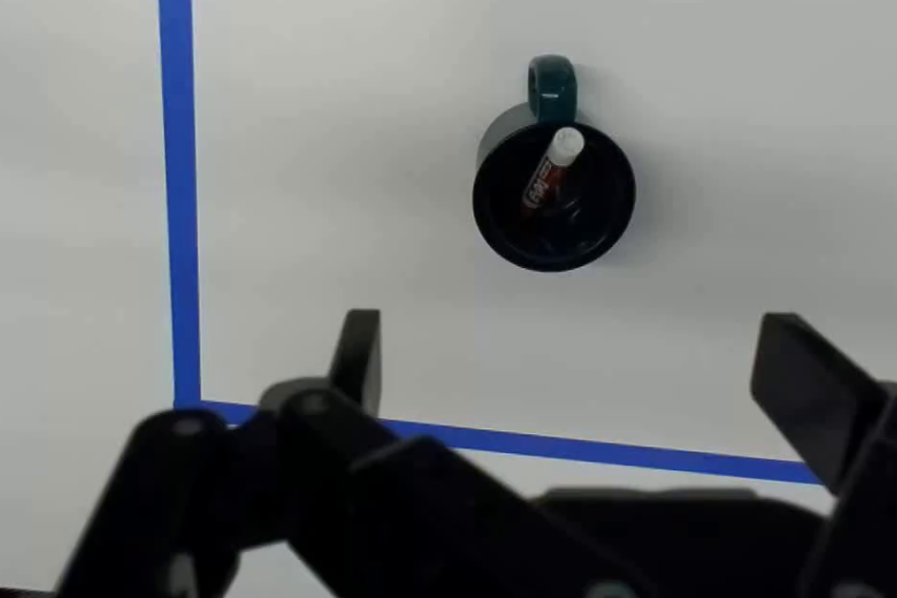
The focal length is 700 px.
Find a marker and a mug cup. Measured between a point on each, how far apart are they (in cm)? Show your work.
Marker: at (549, 173), depth ≈ 44.7 cm
Mug cup: at (554, 261), depth ≈ 46.9 cm
Difference in the image plane ≈ 5.7 cm
Depth difference = 46.9 - 44.7 = 2.2 cm
Distance = sqrt(difference in the image plane^2 + depth difference^2) = sqrt(5.7^2 + 2.2^2) = 6.1 cm
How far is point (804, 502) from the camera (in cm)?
65.8
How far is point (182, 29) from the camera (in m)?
0.501
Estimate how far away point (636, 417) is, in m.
0.626
